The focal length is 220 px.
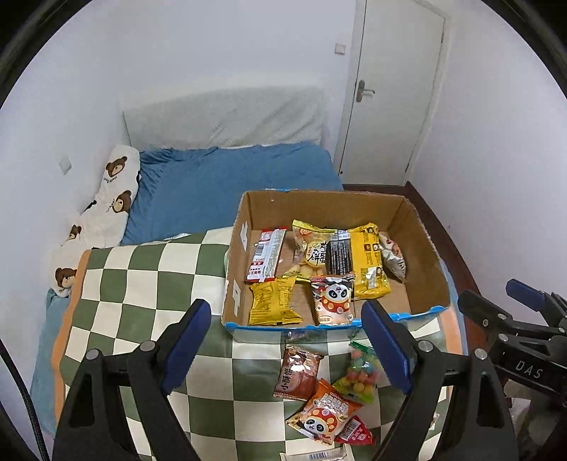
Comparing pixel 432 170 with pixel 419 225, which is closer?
pixel 419 225

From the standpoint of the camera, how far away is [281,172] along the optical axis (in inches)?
48.11

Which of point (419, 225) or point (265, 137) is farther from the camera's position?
point (265, 137)

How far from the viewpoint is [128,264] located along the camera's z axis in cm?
35.7

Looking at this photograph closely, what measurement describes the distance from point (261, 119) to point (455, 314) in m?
1.53

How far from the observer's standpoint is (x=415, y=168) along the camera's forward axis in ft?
5.99

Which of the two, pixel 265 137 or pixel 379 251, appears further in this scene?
pixel 265 137

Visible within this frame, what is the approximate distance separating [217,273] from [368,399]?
0.34m

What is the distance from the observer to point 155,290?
341 mm

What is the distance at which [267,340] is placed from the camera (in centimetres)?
28.7

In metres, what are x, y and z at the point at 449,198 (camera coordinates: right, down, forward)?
(1.440, -0.349, 1.435)

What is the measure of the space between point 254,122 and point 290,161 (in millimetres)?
420

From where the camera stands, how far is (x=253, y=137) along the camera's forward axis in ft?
4.73

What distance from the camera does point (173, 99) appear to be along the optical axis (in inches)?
44.61

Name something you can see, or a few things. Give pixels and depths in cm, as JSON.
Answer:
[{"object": "panda packet", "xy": [333, 300], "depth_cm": 33.1}, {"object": "blue sheet", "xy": [230, 184], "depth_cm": 114.0}, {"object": "open cardboard box", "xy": [422, 255], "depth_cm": 34.4}, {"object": "big yellow bag", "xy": [369, 259], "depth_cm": 36.9}, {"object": "bear-print pillow", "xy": [110, 206], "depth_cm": 88.0}, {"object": "green checkered blanket", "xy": [149, 284], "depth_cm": 34.5}]

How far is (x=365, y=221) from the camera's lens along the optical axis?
0.44 meters

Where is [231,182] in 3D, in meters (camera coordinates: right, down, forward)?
(-0.286, -0.311, 1.150)

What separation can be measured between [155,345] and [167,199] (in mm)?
1173
